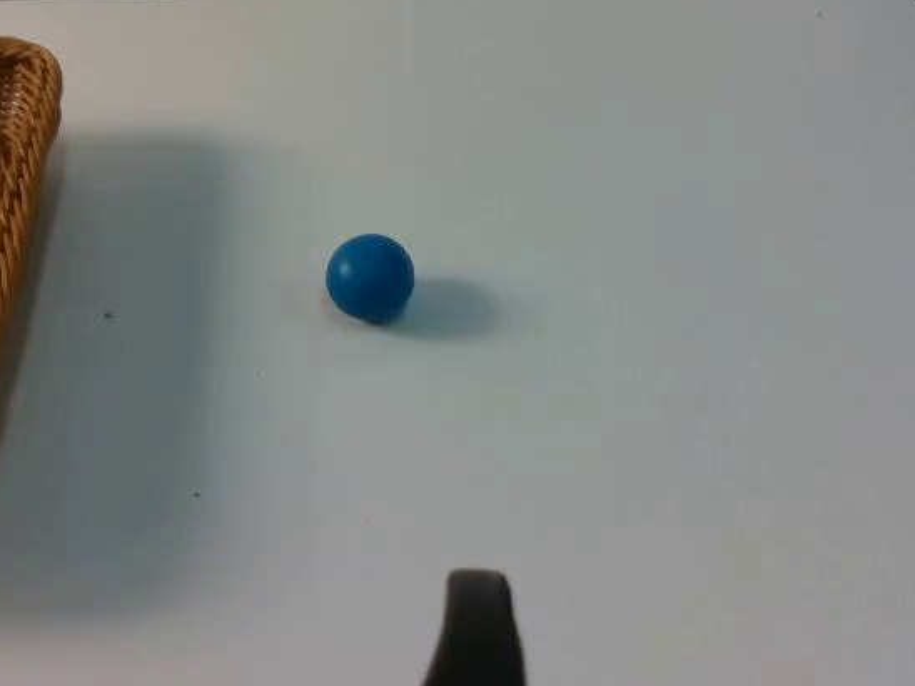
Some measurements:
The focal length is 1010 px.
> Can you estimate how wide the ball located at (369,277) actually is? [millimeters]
My estimate is 44 millimeters.
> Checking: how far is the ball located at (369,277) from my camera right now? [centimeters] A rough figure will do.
Depth: 49 centimeters.
